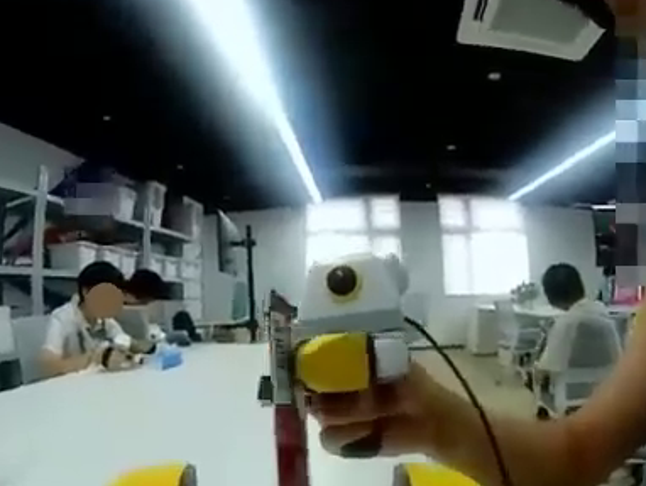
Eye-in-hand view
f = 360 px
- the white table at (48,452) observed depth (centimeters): 42.0
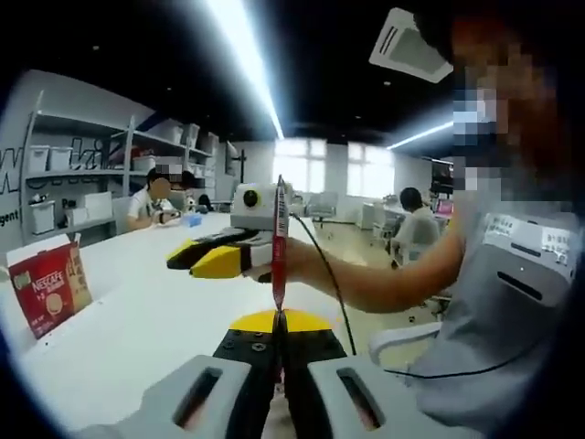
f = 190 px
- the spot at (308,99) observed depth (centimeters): 304.3
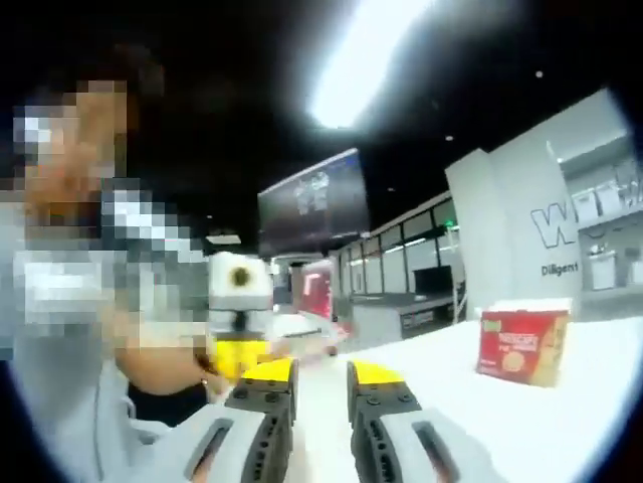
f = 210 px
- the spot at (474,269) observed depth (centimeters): 215.6
